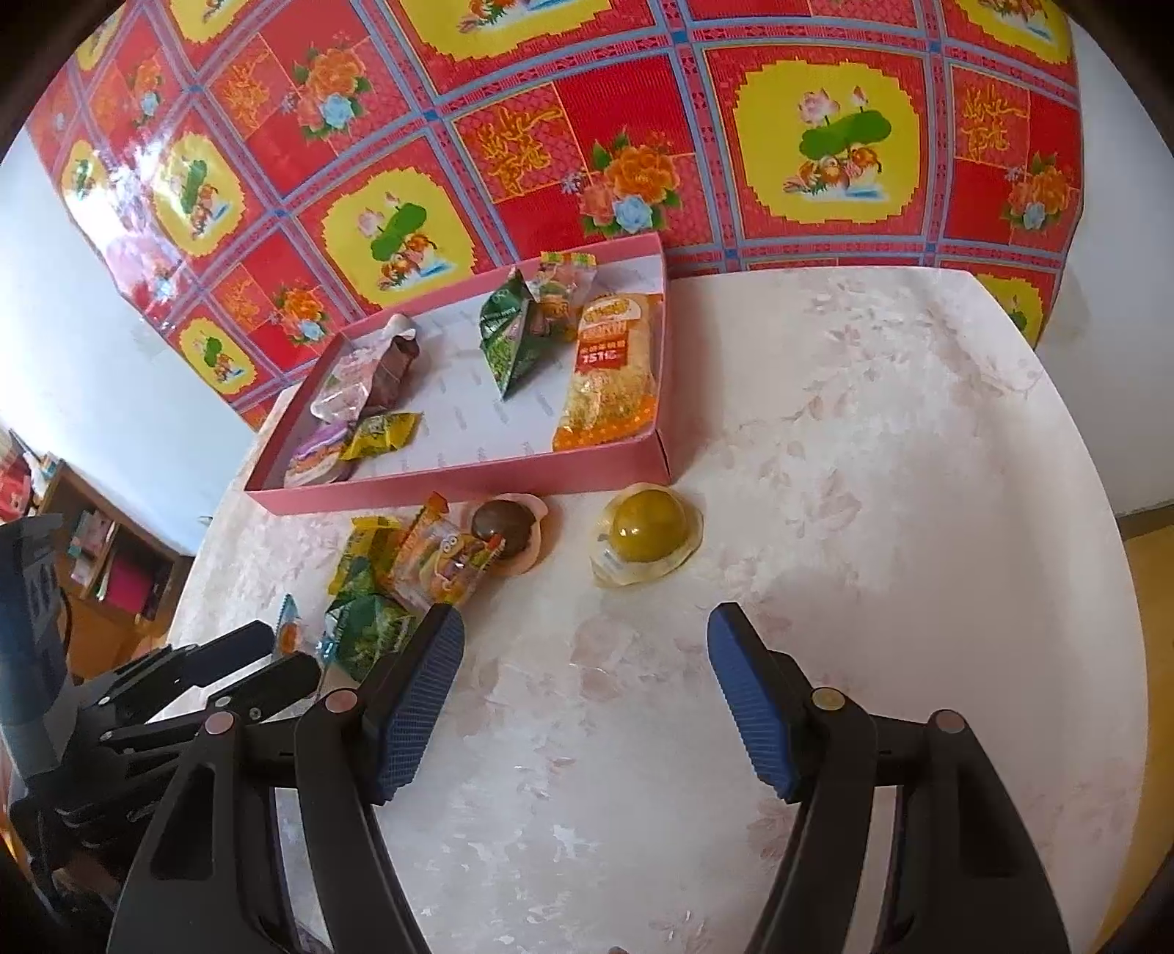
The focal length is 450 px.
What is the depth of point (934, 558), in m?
0.124
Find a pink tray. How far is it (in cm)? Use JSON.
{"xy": [617, 465], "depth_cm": 17.1}
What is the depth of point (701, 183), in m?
0.212
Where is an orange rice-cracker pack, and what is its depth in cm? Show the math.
Location: (609, 405)
Edges: (575, 365), (657, 384)
Size in the image = √((657 - 575)² + (384 - 365)²) = 84 px
Real size ≈ 3.8 cm
Depth = focal length · real size / size in the image = 450 · 3.8 / 84 = 20.4 cm
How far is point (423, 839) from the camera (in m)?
0.125
